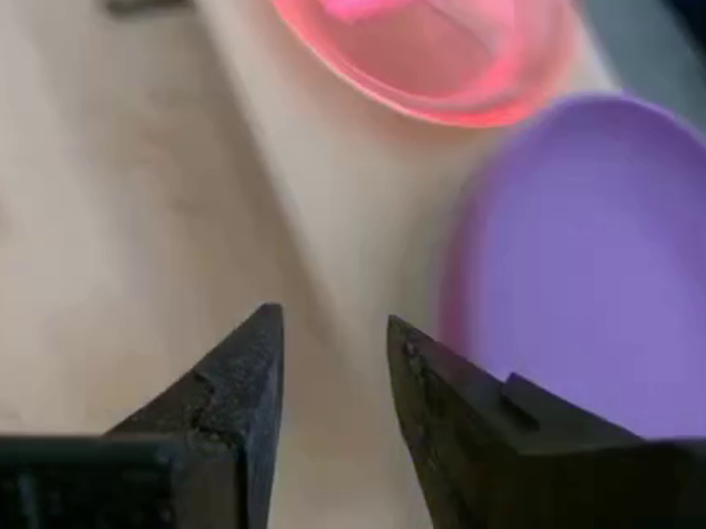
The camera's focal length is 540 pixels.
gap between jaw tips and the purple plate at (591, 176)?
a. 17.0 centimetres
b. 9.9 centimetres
a
